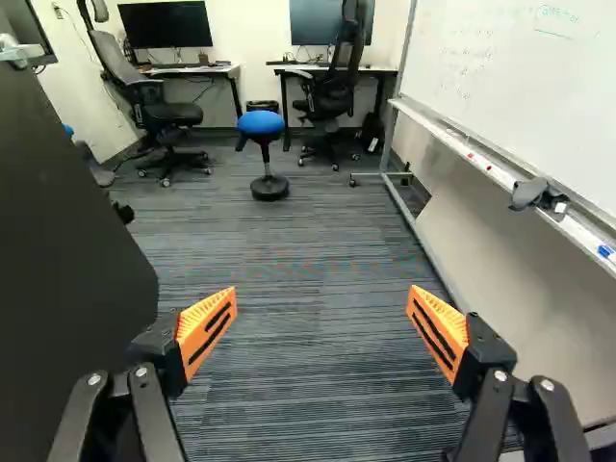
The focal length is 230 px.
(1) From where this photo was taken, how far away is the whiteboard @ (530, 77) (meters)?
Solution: ~0.65 m
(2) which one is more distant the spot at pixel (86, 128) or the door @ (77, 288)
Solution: the spot at pixel (86, 128)
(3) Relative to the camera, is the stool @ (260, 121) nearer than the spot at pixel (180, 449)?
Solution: no
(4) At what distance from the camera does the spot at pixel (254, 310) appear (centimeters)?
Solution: ~111 cm
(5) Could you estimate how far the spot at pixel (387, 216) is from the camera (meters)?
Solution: ~1.70 m
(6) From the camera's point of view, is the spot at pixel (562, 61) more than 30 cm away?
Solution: yes
